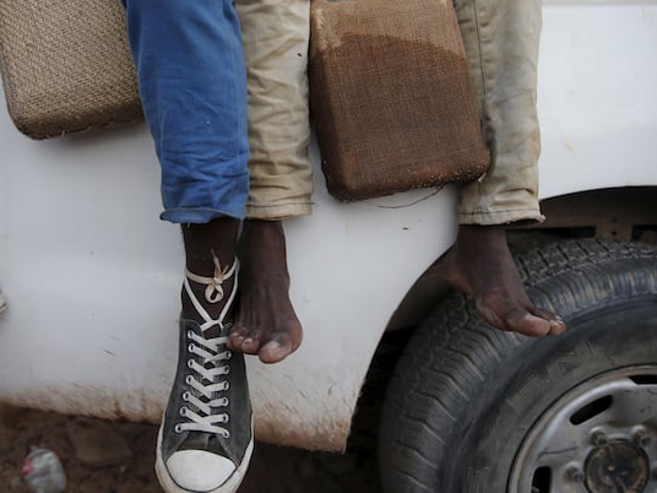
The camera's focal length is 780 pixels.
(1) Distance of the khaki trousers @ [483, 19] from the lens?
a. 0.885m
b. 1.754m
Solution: a.
